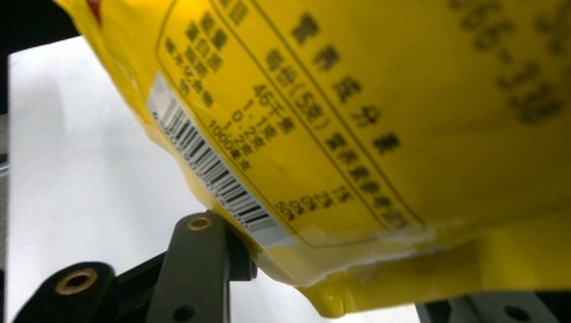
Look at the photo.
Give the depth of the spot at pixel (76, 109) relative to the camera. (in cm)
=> 23 centimetres.
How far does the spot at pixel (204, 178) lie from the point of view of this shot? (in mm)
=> 71 millimetres.
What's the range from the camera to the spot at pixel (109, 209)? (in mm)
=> 182 millimetres.
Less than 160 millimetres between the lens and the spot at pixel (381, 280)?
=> Yes.
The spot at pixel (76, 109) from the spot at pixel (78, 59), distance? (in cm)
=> 7 centimetres.
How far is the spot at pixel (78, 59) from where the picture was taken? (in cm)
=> 27 centimetres.
